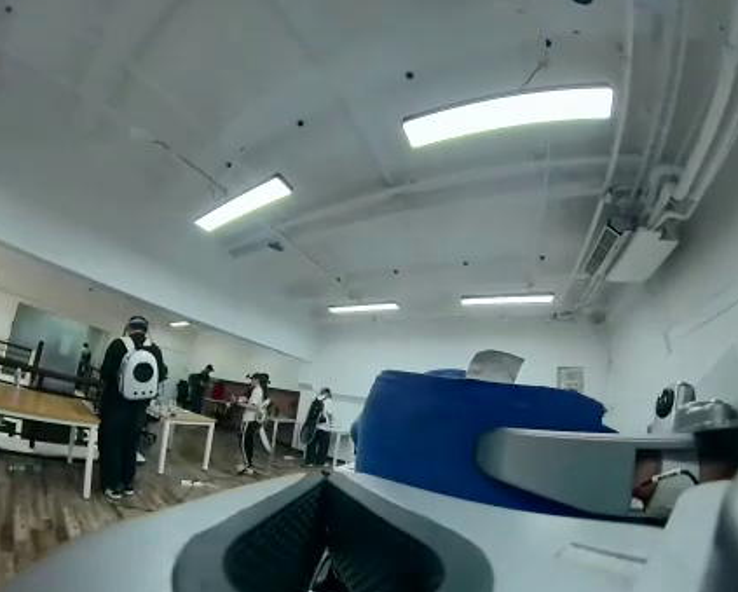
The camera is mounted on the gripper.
Between pixel (539, 437) and the small wall sign located at (567, 374), which is at greater depth?
small wall sign located at (567, 374)
In this picture, how far from the camera is pixel (327, 313)? [cm]
594
Give me the depth of pixel (405, 451). [cm]
13
From the viewpoint of this shot, is pixel (238, 275) under 1000 cm away?
Yes
Tell me the distance from the viewpoint to pixel (468, 117). [cm]
141
Need depth of pixel (287, 334) from the camera. [cm]
534
